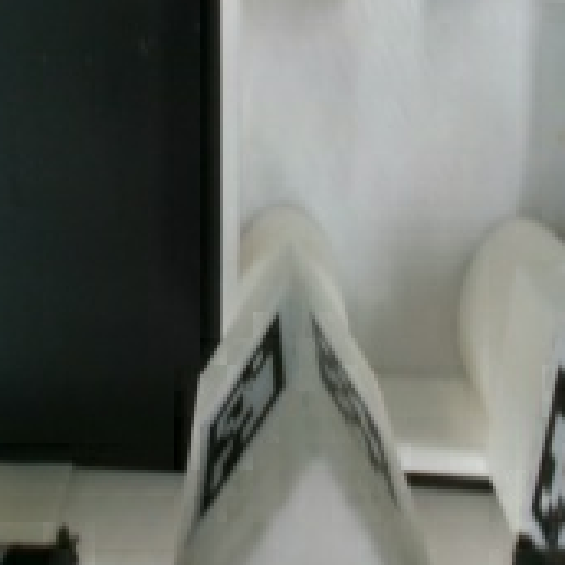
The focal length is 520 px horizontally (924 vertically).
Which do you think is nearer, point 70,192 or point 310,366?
point 310,366

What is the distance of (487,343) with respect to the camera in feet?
0.47

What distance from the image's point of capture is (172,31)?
141 millimetres

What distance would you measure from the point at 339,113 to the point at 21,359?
0.342 ft

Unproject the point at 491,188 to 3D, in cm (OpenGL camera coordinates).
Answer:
(5.9, 1.5, -15.2)

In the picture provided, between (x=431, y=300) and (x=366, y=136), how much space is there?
0.114 feet

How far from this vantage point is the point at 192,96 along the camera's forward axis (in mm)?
144

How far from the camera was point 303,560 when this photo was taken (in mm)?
64

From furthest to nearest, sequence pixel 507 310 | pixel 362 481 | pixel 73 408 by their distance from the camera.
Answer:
1. pixel 73 408
2. pixel 507 310
3. pixel 362 481

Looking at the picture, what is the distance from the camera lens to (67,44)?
0.460ft

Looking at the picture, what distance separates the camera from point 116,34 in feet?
0.46

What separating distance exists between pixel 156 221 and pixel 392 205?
0.07m

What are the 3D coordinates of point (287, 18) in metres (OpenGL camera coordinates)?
(0.001, 0.040, -0.141)

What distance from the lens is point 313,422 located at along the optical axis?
0.07 metres

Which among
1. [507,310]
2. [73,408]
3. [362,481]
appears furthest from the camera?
[73,408]

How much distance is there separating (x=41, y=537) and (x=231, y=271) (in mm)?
70

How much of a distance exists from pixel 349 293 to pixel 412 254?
0.02 meters

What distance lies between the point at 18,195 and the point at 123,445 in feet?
0.17

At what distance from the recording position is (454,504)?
0.16m

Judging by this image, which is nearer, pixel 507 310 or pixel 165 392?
pixel 507 310

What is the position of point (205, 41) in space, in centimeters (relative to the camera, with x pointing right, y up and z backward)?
(-2.1, 3.7, -14.1)

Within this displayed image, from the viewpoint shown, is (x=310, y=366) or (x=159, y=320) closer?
(x=310, y=366)

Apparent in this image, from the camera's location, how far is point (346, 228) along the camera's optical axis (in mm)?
151
